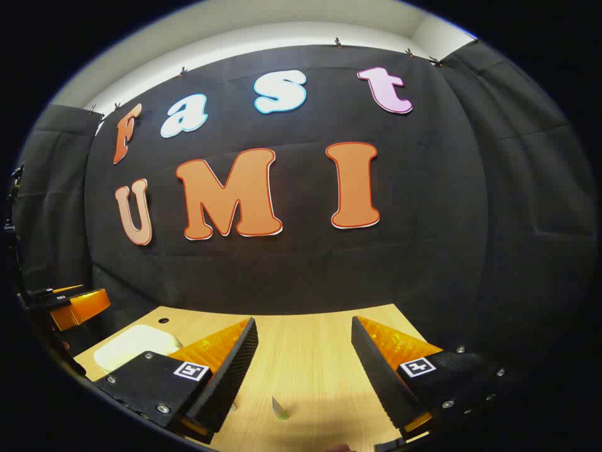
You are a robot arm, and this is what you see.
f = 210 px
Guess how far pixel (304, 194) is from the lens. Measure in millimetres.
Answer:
607 millimetres, roughly.
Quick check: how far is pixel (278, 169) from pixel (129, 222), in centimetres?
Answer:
Around 70.3 centimetres.
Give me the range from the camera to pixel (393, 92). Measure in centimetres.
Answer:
Somewhere near 52.3 centimetres.
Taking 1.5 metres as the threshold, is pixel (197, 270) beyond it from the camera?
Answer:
No.
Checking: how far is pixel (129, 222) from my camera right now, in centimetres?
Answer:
Roughly 64.3 centimetres from the viewpoint.
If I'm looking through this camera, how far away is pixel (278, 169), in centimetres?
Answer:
Pixel (278, 169) sits about 59.0 centimetres away.
